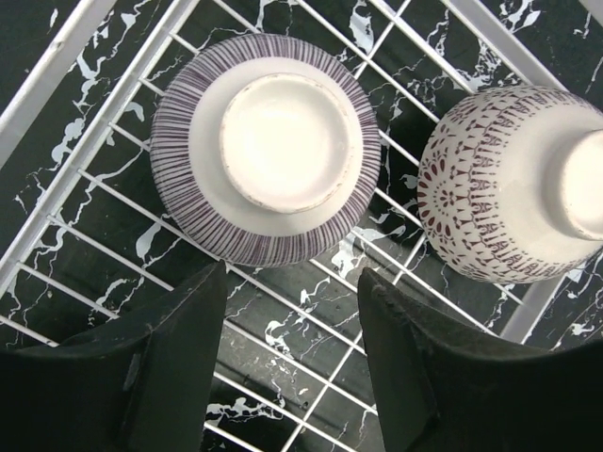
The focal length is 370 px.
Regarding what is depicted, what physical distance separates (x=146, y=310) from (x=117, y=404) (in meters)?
0.04

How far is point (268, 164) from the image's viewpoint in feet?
0.43

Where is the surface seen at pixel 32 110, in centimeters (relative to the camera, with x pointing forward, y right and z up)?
(20.6, -14.8, 6.7)

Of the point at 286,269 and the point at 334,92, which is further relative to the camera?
the point at 286,269

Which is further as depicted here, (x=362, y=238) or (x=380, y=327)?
(x=362, y=238)

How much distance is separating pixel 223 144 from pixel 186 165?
0.084 ft

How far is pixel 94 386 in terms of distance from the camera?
5.4 centimetres

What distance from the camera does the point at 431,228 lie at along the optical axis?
201 mm

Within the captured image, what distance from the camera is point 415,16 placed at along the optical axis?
241mm

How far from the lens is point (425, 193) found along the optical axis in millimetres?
199

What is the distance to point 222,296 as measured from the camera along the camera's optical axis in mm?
142

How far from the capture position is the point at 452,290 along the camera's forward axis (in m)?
0.27

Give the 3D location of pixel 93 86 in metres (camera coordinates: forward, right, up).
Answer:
(0.210, -0.116, 0.082)

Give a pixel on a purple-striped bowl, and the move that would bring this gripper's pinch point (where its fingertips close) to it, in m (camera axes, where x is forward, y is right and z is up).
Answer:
[268,160], offset (-0.018, -0.007, 0.043)

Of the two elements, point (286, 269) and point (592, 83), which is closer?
point (286, 269)

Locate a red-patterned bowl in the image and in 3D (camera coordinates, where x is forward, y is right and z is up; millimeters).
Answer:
(513, 184), at (167, 100, 20)

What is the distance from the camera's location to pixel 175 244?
228 millimetres

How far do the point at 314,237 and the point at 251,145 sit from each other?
1.96 inches
